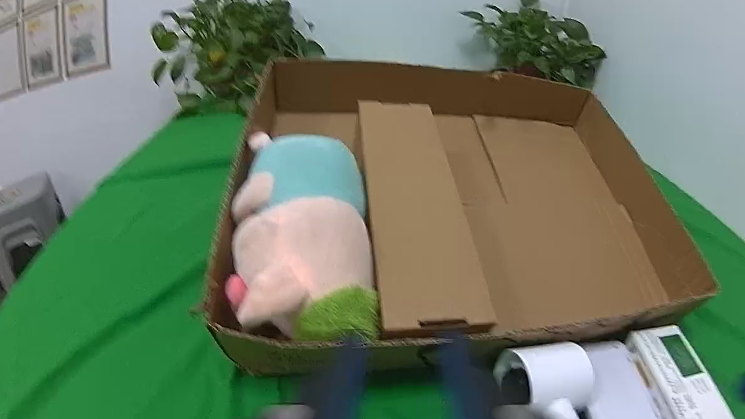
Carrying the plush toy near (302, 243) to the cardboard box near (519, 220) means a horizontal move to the right in the frame.
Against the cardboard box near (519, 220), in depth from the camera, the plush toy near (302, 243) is closer.
